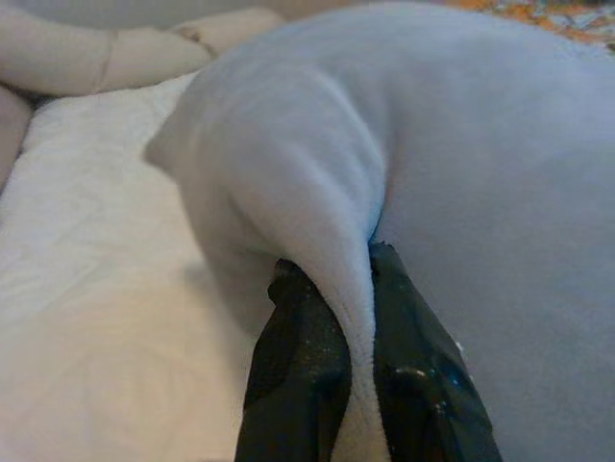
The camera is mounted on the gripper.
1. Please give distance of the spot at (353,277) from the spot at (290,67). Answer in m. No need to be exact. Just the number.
0.09
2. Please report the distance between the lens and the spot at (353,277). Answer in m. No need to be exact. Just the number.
0.07
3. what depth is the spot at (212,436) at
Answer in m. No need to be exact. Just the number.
0.29
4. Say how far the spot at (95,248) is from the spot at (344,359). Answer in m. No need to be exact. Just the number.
0.49
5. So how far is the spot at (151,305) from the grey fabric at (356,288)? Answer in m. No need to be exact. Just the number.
0.37
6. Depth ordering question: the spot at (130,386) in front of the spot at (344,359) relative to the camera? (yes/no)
no
